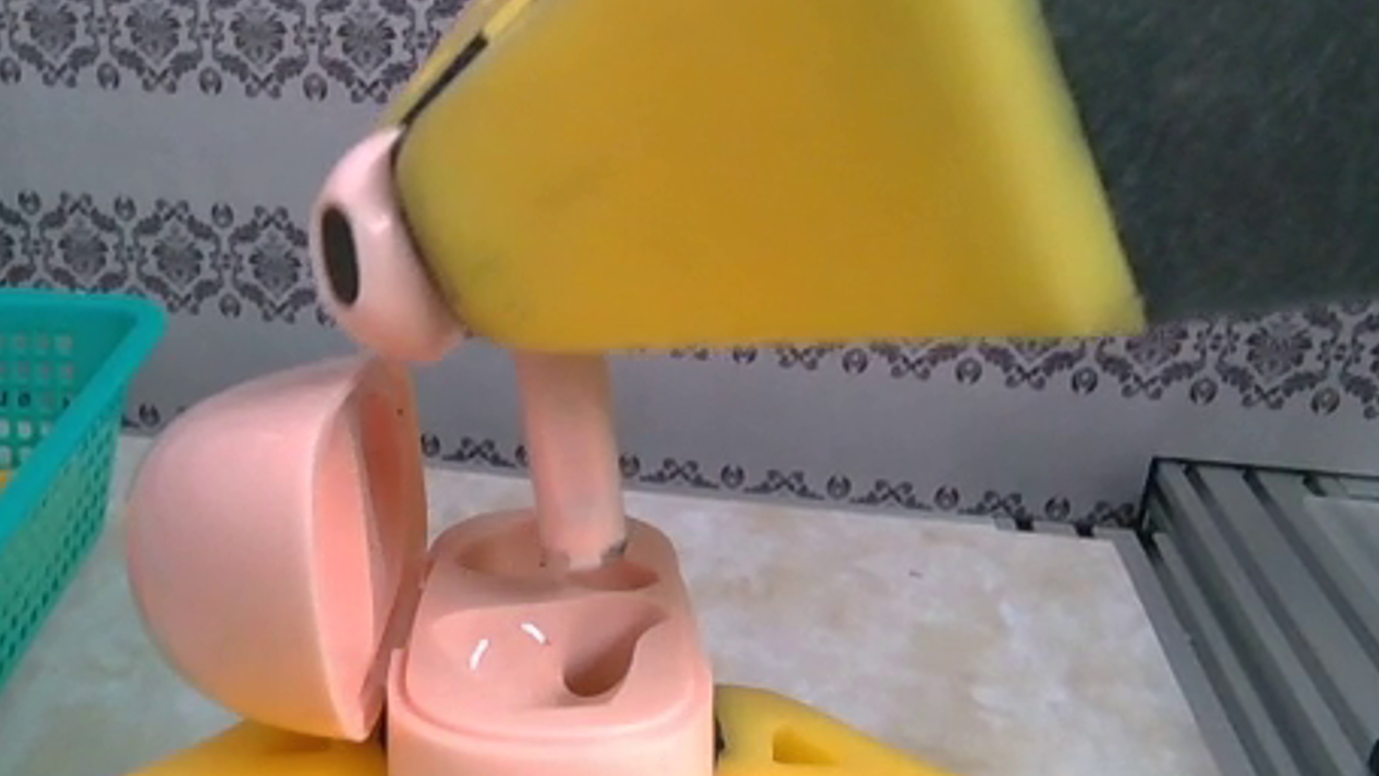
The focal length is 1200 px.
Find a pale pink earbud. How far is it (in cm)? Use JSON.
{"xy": [377, 289], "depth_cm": 7.5}
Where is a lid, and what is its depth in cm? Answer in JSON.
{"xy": [277, 510], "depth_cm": 6.8}
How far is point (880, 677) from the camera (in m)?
0.48
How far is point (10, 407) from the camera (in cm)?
55.1
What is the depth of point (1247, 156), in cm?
6.5
